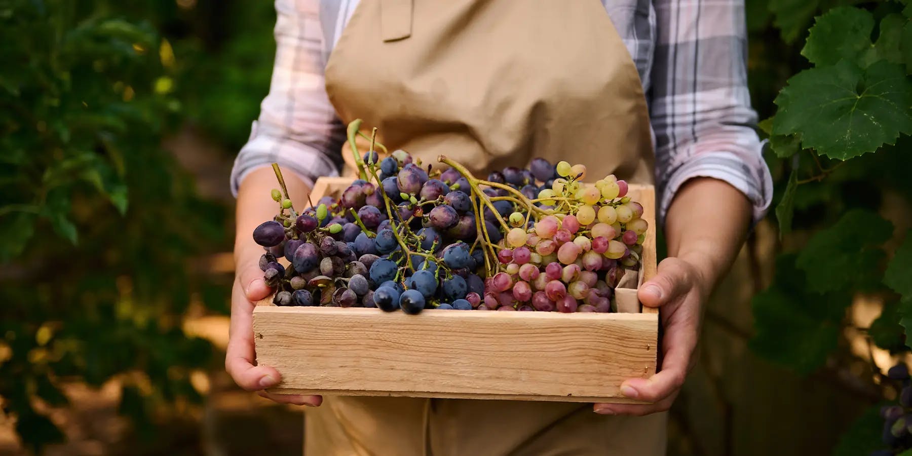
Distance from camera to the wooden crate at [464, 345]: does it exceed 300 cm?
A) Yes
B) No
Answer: B) No
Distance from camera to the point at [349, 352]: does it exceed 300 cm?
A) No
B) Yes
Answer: A) No
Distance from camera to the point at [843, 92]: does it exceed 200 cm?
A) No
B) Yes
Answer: A) No
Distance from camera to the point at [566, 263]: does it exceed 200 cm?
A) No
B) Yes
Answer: A) No
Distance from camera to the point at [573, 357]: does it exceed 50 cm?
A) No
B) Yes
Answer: B) Yes
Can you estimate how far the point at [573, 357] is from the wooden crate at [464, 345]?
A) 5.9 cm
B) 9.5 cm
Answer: B) 9.5 cm
